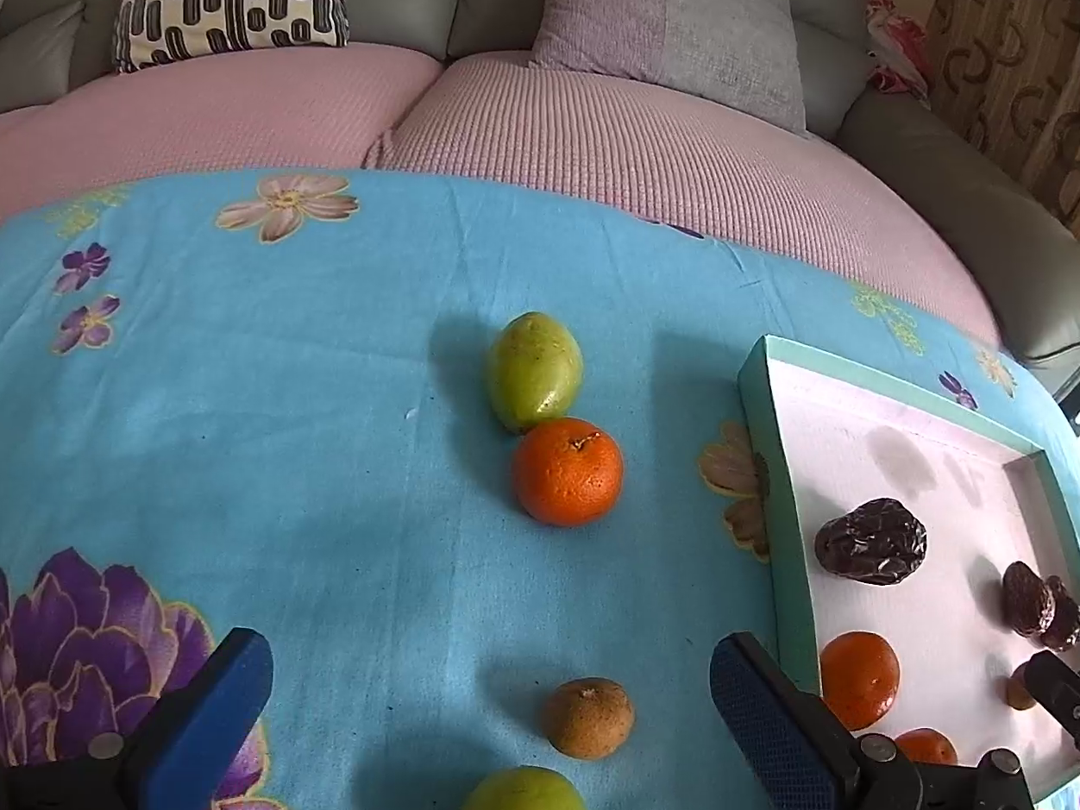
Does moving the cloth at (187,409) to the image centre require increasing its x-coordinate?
yes
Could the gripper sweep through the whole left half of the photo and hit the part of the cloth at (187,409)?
yes
